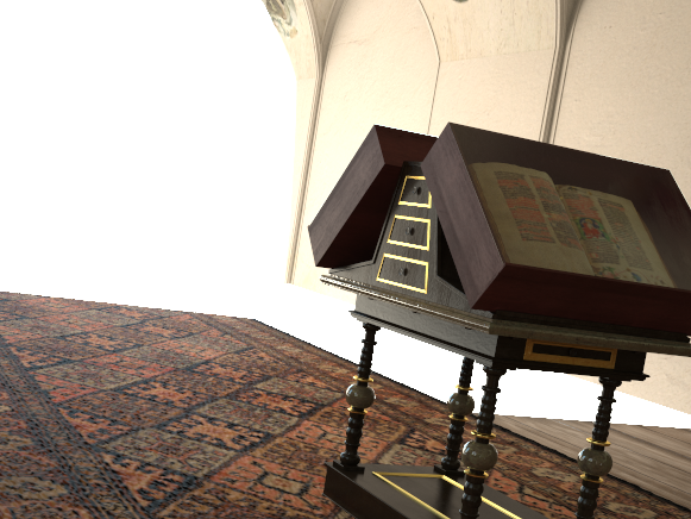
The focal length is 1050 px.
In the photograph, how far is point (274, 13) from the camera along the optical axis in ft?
72.7

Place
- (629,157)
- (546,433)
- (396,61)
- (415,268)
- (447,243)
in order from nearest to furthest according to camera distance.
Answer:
(447,243) < (415,268) < (546,433) < (629,157) < (396,61)

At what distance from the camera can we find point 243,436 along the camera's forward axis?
21.9 feet

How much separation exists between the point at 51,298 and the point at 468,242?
9.07 metres

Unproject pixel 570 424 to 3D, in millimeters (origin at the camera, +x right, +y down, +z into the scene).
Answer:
(2022, 1482, 9430)

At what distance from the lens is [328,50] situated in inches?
837

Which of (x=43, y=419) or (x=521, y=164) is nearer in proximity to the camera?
(x=521, y=164)

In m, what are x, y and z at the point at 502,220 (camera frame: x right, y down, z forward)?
(0.62, -0.15, 4.21)

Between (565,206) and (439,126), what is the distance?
12.5 meters

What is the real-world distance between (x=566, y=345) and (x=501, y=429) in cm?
409

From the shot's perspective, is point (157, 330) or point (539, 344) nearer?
point (539, 344)

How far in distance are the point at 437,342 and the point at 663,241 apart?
1.08 metres

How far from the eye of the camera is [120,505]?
4.84 m

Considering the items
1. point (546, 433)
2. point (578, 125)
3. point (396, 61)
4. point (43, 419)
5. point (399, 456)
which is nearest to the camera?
point (43, 419)

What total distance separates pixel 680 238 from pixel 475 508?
4.92 feet

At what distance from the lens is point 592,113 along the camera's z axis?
13.6 metres

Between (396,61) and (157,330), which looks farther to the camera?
(396,61)

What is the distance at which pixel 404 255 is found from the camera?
491 centimetres

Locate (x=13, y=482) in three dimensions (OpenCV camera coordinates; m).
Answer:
(-1.57, 1.06, 4.93)

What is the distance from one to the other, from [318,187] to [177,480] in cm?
1569

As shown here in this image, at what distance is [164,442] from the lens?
621 centimetres

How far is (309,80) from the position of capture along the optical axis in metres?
21.7

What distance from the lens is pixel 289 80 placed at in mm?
22671
